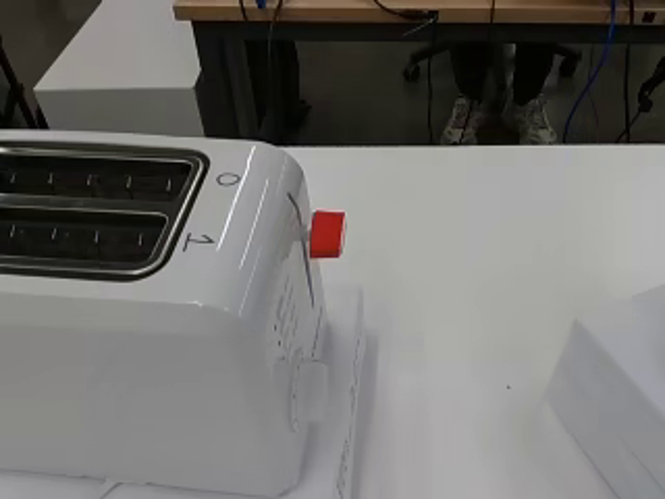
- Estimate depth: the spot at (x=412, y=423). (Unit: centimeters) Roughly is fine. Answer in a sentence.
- The image puts the spot at (x=412, y=423) at a depth of 51 cm.
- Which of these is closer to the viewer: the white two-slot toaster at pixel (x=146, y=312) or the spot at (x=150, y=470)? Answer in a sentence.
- Of the white two-slot toaster at pixel (x=146, y=312) and the spot at (x=150, y=470), the one in front from the camera's view is the white two-slot toaster at pixel (x=146, y=312).
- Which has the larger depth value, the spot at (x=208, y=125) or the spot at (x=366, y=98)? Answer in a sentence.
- Of the spot at (x=208, y=125) and the spot at (x=366, y=98), the one sitting further away is the spot at (x=366, y=98).
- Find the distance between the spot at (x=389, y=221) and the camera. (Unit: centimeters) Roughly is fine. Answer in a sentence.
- Looking through the camera, the spot at (x=389, y=221) is about 68 cm away.
